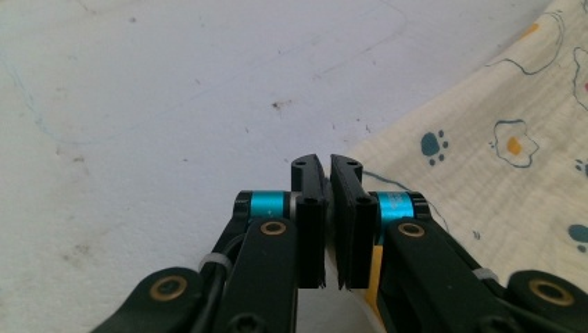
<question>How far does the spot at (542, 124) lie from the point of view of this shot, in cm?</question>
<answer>approx. 18.3 centimeters</answer>
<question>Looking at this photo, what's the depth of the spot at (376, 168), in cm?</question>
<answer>approx. 14.9 centimeters</answer>
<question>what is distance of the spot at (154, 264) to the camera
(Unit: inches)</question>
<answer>approx. 5.2 inches</answer>
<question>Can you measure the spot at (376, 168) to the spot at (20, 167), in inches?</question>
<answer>approx. 7.3 inches</answer>
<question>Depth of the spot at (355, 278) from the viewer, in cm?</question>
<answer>approx. 7.9 centimeters</answer>
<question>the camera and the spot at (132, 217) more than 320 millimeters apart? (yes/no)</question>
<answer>no</answer>
